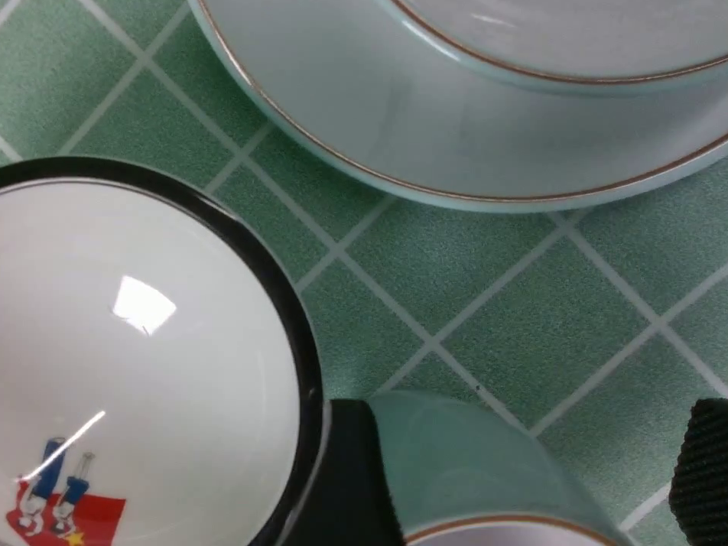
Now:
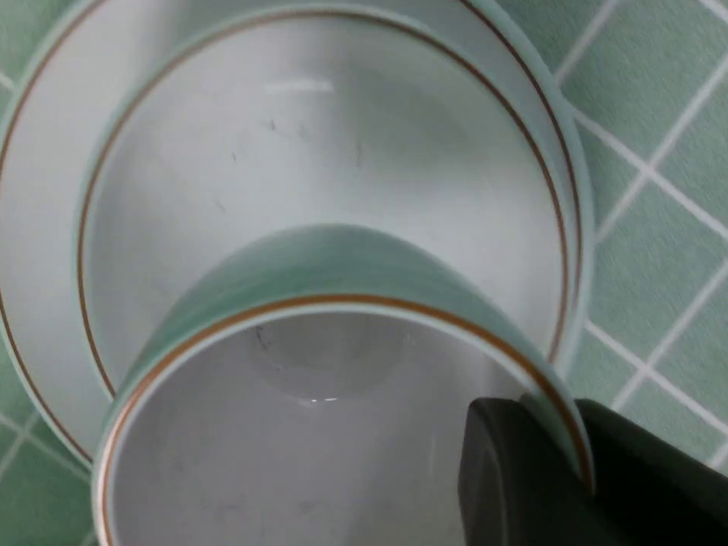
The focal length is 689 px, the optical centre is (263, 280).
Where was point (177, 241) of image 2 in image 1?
out of view
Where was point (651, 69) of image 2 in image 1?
out of view
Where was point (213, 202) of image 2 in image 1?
out of view
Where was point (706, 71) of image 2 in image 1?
out of view
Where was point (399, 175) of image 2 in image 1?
out of view
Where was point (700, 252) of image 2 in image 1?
out of view
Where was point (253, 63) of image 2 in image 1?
out of view
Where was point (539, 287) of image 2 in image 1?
out of view
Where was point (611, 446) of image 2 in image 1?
on the gripper
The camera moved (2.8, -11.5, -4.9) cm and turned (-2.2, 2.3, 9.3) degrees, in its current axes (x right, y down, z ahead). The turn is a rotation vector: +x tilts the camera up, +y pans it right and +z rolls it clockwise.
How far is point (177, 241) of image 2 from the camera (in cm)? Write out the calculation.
Match in image 1: out of view, so can't triangulate
Depth ≈ 21.8 cm
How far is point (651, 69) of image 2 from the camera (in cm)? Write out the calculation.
Match in image 1: out of view, so can't triangulate
Depth ≈ 21.1 cm
